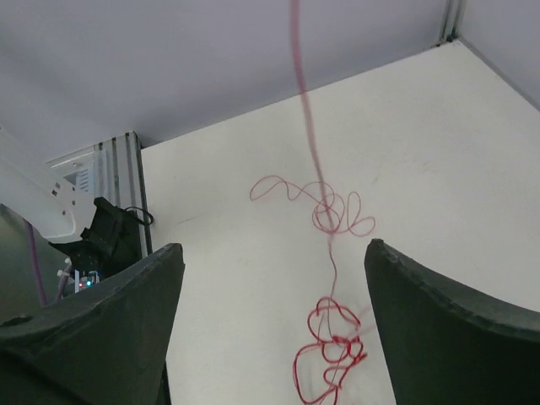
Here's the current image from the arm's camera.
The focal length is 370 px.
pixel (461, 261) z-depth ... 50 cm.
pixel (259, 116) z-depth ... 73 cm.
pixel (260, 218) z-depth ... 60 cm.
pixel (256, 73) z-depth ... 75 cm.
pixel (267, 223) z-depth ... 59 cm.
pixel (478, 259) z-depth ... 49 cm.
